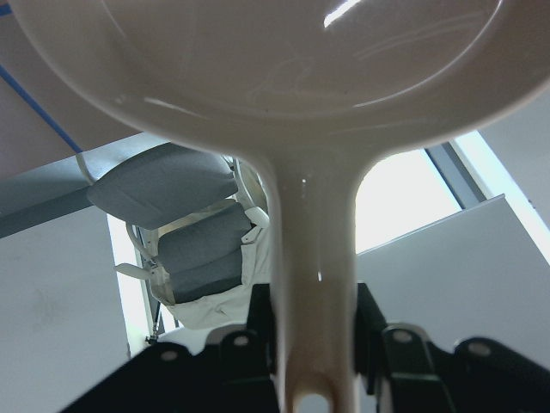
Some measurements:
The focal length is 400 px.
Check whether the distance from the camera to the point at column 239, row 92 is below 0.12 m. No.
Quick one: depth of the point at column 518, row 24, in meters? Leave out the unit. 0.166
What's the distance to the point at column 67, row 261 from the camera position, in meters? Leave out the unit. 2.049
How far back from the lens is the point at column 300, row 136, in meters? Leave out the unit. 0.153
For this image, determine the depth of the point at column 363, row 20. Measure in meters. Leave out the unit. 0.182
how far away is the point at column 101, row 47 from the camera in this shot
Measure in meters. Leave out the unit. 0.162
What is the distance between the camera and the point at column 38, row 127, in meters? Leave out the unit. 0.562
